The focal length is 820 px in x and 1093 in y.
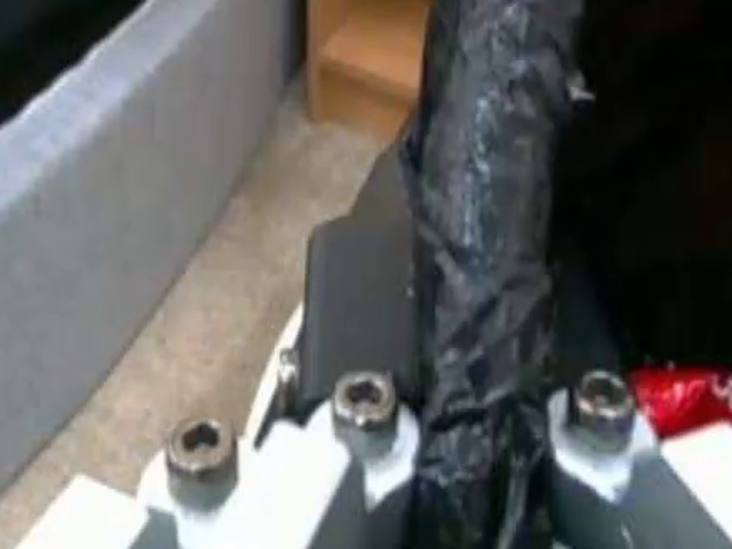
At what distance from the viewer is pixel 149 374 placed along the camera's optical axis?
68.0 centimetres

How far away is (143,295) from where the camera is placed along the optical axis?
68.9 cm

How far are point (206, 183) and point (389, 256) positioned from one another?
657 millimetres

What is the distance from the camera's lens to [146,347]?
0.69 metres

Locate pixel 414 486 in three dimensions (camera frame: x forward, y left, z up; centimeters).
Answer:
(9.4, -0.5, -1.8)

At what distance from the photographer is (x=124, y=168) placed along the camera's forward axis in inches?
24.04

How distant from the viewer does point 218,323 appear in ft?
2.36

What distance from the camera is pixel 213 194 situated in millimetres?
770

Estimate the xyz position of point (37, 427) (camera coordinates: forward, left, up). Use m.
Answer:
(0.610, 0.245, -0.085)

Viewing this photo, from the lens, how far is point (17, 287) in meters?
0.54

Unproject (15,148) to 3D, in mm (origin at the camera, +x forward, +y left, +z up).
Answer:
(531, 231, 63)

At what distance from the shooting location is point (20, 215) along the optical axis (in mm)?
525

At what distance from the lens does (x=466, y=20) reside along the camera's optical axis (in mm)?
109
